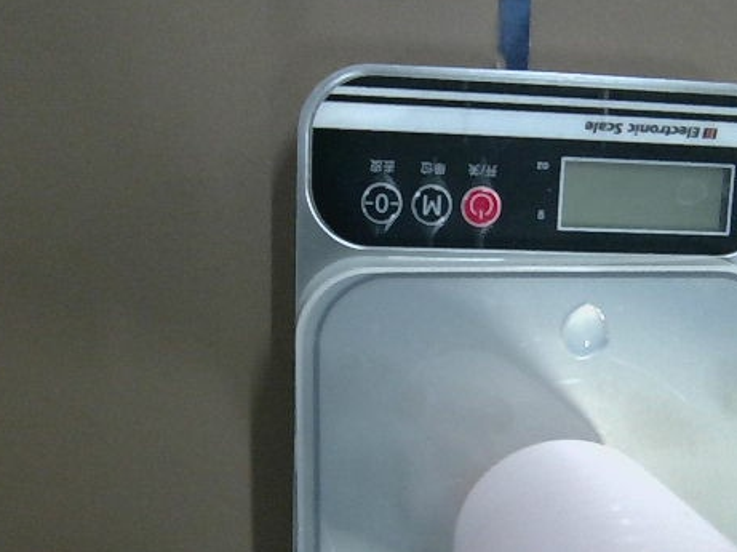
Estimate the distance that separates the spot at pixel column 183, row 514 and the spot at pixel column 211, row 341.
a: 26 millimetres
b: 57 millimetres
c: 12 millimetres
b
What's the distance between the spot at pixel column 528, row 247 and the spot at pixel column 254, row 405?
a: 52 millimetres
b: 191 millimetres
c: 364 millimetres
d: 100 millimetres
d
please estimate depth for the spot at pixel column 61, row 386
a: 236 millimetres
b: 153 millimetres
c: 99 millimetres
a
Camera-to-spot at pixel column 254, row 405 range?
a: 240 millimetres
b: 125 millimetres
a
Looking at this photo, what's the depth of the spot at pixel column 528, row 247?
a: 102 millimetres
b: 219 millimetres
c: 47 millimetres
b
